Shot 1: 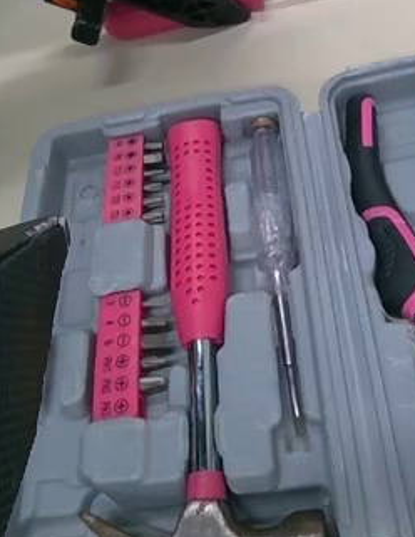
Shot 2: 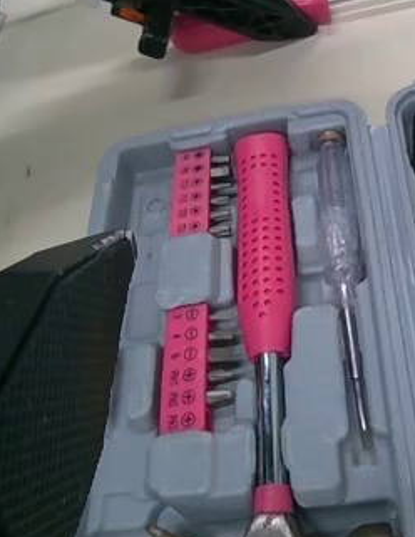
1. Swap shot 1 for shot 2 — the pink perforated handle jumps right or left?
right
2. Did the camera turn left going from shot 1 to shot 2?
yes
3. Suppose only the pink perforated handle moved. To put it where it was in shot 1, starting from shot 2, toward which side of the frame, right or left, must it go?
left
